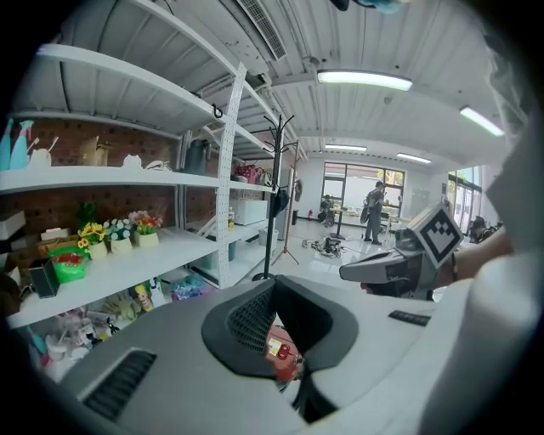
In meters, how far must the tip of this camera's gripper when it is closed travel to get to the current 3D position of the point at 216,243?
0.819

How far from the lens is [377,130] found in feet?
7.669

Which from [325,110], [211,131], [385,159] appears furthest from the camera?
[385,159]

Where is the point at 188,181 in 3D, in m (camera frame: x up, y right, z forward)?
(0.170, -0.423, 0.561)

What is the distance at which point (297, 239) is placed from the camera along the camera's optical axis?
112.81 inches

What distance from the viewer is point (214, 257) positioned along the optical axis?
1.133m

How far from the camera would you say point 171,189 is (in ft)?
3.298

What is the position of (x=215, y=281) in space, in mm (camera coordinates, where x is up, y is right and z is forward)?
(-624, -542, 1069)

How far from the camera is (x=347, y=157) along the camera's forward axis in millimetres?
4573

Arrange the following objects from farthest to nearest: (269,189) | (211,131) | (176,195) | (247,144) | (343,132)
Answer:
(343,132) → (269,189) → (247,144) → (176,195) → (211,131)

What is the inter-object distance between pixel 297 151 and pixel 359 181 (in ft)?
14.913

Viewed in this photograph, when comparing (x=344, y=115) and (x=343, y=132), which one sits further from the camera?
(x=343, y=132)

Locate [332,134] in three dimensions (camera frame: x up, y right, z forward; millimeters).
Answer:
(2166, 1591, 2929)

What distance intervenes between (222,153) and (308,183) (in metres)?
4.851

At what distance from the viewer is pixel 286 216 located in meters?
2.565

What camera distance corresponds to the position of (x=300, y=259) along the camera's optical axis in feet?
6.312

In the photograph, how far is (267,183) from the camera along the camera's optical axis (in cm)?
146.1

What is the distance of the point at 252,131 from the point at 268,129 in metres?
0.254

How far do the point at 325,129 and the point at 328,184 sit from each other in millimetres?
2526

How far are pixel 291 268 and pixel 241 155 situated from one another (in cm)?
166.3

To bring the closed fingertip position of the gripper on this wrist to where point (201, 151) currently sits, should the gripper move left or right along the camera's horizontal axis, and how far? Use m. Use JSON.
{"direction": "left", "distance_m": 0.418}

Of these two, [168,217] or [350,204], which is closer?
[168,217]

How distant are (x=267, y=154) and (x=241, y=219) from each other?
2.767 ft

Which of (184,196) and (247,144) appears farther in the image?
(247,144)

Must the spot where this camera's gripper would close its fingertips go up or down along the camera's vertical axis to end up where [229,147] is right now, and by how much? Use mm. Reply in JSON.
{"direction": "up", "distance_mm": 513}

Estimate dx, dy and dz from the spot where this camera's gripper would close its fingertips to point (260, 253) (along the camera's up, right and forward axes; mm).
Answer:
(-453, -176, 1542)

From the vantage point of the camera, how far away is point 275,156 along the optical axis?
3.696 feet
